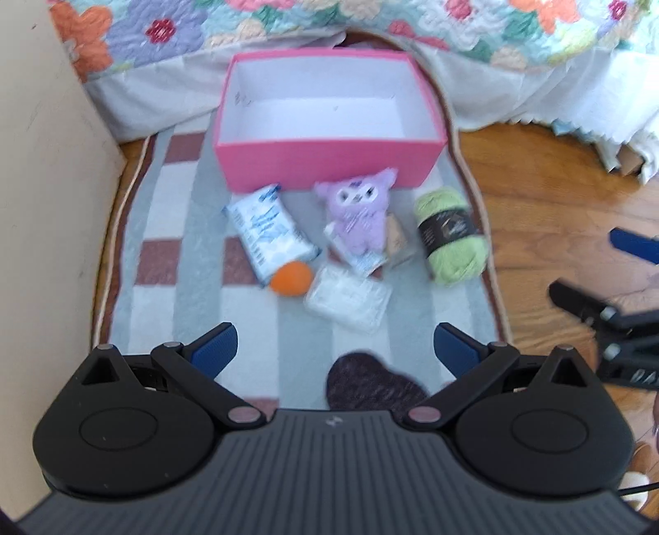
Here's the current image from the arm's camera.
The real-world distance between the striped rug @ (173, 230) and the green yarn skein @ (450, 234) is approximately 36.6 centimetres.
The camera's distance to the pink box @ (330, 166) comes out to 37.8 centimetres.
Going straight from the surface at (476, 180) to the purple plush @ (361, 214) covers 26.1 centimetres.
The vector from the white-and-blue tissue pack @ (269, 233) to the pink box @ (330, 166) has a length of 11.3 centimetres.
Seen from the camera, the green yarn skein @ (450, 234) lies at a depth of 34.7 centimetres.
The estimated depth of the striped rug @ (173, 230) from the camera is 39.0 centimetres.
Seen from the camera, the orange ball @ (290, 277) lies at a depth of 35.0 centimetres.
